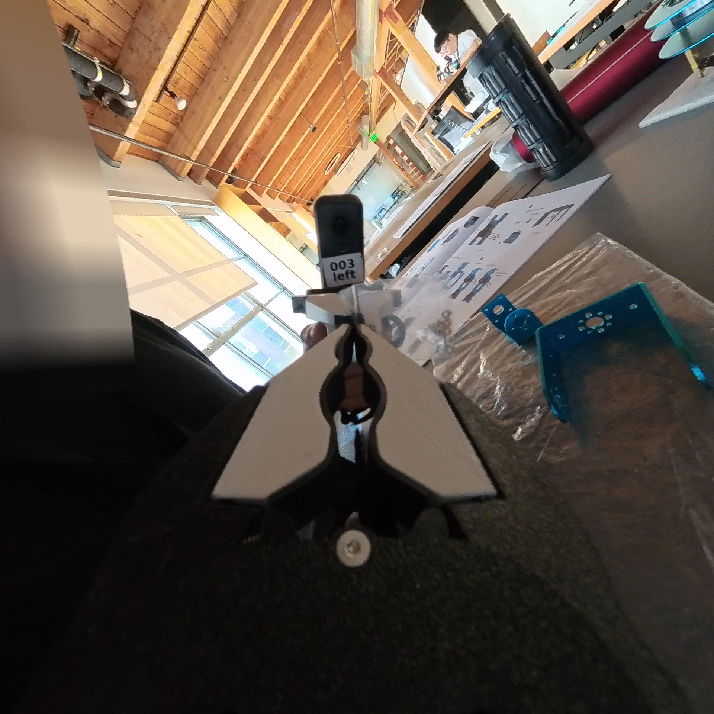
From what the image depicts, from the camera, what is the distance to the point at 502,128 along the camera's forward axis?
3.351 ft

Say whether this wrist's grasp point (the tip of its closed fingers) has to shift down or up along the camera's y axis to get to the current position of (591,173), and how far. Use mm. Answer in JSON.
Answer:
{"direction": "up", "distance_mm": 188}

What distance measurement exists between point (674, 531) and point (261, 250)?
5.25 meters

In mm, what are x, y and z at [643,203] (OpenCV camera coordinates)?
(225, -120, 235)

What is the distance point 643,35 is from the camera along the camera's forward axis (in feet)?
1.17

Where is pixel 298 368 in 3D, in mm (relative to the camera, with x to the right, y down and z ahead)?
(-20, 4, 103)

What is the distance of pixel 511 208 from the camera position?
0.44 m

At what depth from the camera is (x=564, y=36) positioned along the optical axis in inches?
56.30

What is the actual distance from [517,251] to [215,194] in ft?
18.57

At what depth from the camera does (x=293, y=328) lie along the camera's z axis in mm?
4259

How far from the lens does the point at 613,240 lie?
9.22 inches

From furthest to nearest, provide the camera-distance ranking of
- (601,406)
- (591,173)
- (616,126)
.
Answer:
(616,126), (591,173), (601,406)

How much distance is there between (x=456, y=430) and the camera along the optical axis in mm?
79

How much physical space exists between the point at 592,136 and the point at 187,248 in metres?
3.60

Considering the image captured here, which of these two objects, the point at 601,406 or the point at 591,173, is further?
the point at 591,173

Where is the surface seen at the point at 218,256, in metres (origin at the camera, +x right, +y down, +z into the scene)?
(-1.654, -1.194, 3.567)

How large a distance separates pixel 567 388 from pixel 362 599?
0.18 metres

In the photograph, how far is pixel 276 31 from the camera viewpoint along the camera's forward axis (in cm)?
375.5

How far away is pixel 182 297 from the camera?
2583 mm

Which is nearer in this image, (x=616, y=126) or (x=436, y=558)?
(x=436, y=558)

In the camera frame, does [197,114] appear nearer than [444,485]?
No

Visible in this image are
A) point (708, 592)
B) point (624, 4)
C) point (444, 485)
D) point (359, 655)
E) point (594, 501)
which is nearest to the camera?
point (359, 655)

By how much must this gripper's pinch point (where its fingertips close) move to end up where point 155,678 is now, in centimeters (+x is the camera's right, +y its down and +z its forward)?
(-2.5, 5.7, -11.4)

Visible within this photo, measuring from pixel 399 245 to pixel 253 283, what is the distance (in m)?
3.06

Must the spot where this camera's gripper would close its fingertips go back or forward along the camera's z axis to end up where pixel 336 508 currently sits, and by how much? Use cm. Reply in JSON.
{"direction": "forward", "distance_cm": 11.6}

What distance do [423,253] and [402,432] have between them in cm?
68.5

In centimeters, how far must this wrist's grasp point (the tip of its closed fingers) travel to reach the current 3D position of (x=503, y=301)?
15.1
